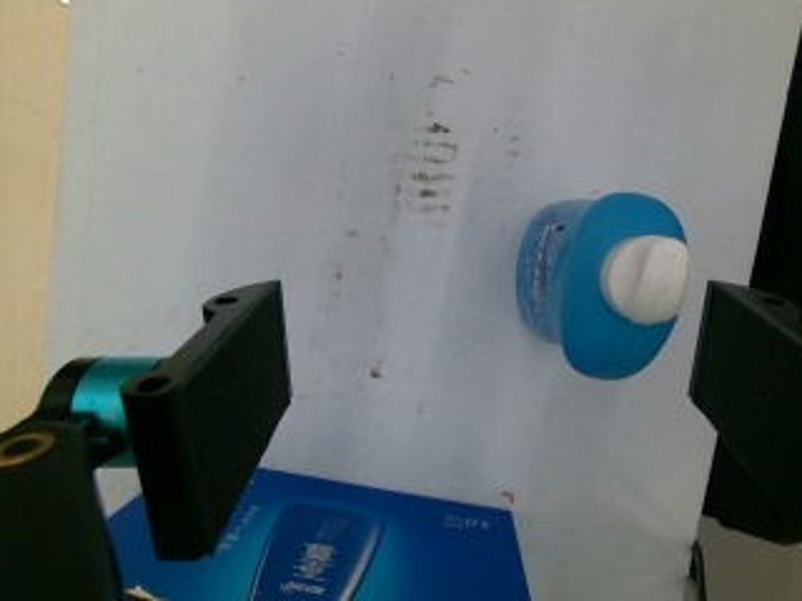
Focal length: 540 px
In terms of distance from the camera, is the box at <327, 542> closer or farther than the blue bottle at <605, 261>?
farther
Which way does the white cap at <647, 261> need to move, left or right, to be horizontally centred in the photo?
left
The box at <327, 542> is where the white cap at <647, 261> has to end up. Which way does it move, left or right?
left
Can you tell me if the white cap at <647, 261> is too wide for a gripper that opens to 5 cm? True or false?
false
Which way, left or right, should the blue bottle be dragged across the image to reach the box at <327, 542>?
left
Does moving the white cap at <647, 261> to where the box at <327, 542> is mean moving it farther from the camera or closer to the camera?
farther
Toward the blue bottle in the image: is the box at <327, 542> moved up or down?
up
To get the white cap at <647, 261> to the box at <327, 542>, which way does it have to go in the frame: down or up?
down
